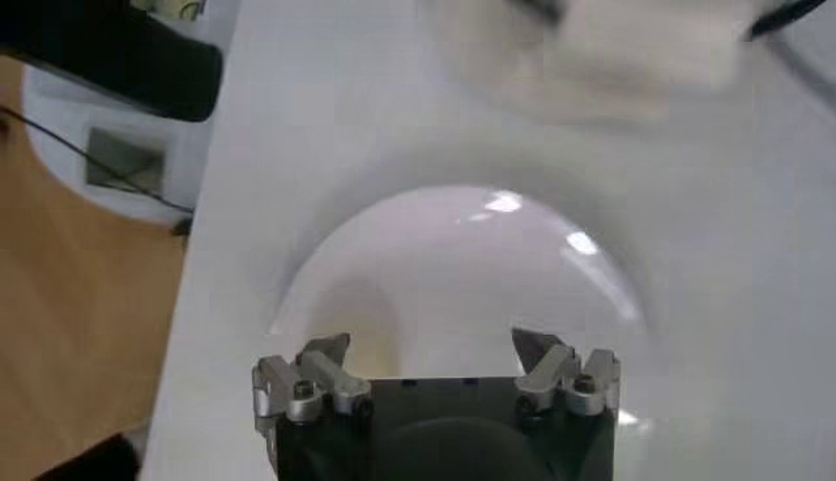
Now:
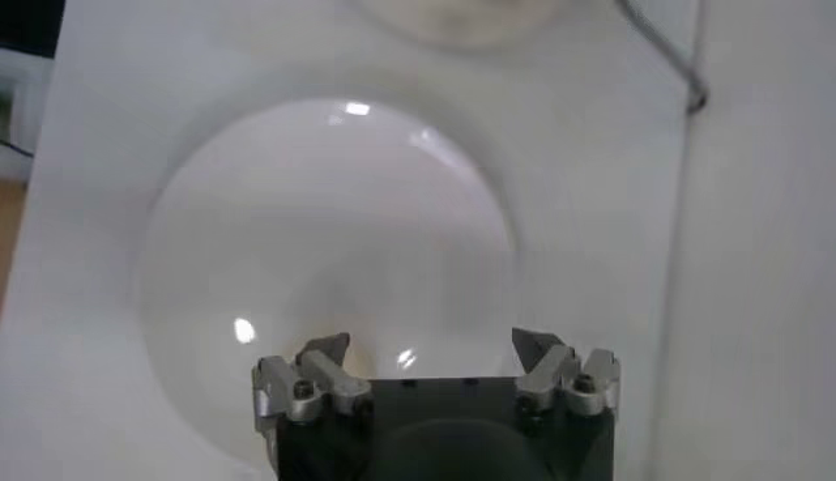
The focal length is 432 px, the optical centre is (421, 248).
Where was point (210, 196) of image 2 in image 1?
[337, 286]
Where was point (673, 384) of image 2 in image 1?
out of view
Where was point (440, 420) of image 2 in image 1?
on the gripper
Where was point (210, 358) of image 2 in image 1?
hidden
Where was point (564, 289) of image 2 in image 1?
[713, 389]
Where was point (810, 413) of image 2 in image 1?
out of view
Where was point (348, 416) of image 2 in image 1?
on the gripper
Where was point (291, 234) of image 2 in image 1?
[412, 322]
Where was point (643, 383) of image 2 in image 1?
out of view
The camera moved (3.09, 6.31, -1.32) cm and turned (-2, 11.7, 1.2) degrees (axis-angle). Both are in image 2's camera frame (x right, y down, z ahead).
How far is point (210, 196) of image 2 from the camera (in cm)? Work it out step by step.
Match in image 1: (337, 286)
Lens distortion: small
With the camera's turn undone = (337, 286) rotated by (2, -11.7, -1.2) degrees = (241, 276)
Shift in y = 276 - 196 = 80 px
Pixels from centre = 276 - 248 = 28 px
Depth = (focal length * move down - pixels from centre * move ahead) / shift = (432 * 6.31 - 28 * (-1.32)) / 80 = (2725.92 - (-36.96)) / 80 = 2762.88 / 80 = 34.5 cm
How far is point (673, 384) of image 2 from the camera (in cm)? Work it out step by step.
Match in image 1: out of view, so can't triangulate
Depth by eye ~ 44.0 cm
